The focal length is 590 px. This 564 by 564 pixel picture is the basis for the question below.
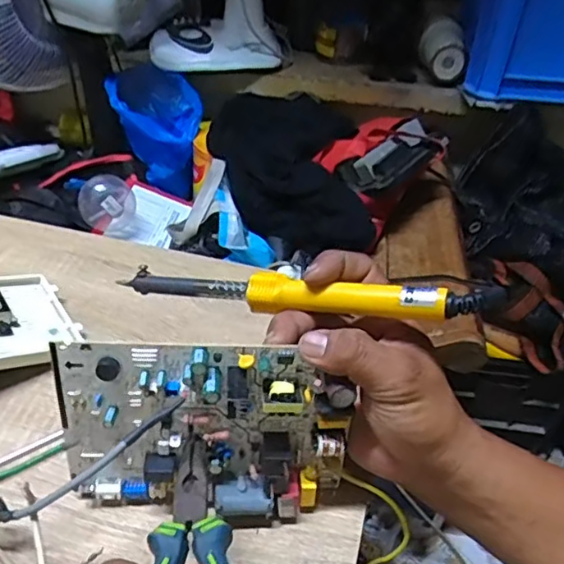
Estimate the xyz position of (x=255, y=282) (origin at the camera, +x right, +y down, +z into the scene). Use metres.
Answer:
(-0.016, 0.001, 0.359)

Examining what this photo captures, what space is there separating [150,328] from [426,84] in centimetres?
94.8

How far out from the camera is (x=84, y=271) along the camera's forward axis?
55.0 centimetres

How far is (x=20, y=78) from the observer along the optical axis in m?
1.069

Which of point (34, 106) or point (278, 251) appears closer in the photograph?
point (278, 251)

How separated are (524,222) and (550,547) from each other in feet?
2.985

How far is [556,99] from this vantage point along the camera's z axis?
1195 millimetres

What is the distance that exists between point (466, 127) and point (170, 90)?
0.600 meters

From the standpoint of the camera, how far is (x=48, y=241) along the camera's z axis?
57.9 cm

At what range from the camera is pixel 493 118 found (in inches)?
47.05

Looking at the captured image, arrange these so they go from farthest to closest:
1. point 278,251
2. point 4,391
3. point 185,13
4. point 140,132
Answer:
point 185,13 → point 140,132 → point 278,251 → point 4,391

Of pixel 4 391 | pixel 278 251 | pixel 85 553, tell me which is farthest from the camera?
pixel 278 251

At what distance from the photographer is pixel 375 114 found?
1266 millimetres

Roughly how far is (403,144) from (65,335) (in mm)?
746

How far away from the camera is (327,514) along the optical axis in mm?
374

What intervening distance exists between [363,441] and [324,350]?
0.239 feet

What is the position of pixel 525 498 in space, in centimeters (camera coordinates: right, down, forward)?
(15.0, 13.3, 34.7)

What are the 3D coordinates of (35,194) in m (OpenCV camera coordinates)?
(-0.449, -0.154, 1.097)

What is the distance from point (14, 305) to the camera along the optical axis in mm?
473

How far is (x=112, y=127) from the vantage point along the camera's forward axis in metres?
1.193

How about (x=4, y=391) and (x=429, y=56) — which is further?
(x=429, y=56)

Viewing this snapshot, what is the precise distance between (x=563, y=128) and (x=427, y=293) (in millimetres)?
1117

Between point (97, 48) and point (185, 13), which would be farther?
point (185, 13)
